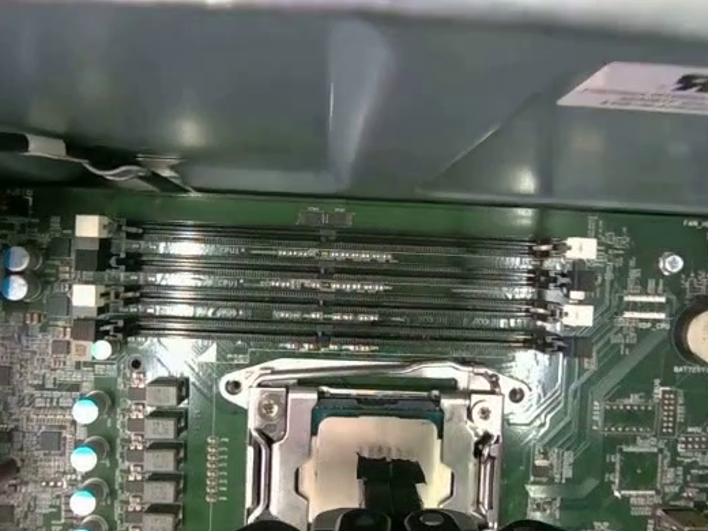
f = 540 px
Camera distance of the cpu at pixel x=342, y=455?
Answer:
17.3 centimeters, roughly.
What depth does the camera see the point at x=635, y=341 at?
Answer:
The depth is 18.6 centimeters.
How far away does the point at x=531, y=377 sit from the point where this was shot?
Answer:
Somewhere near 18.4 centimeters.
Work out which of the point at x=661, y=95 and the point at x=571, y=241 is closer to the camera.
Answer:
The point at x=661, y=95 is closest.
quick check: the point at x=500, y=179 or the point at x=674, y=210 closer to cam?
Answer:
The point at x=500, y=179 is closer to the camera.
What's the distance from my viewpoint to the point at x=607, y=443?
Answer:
Close to 18.6 centimeters.
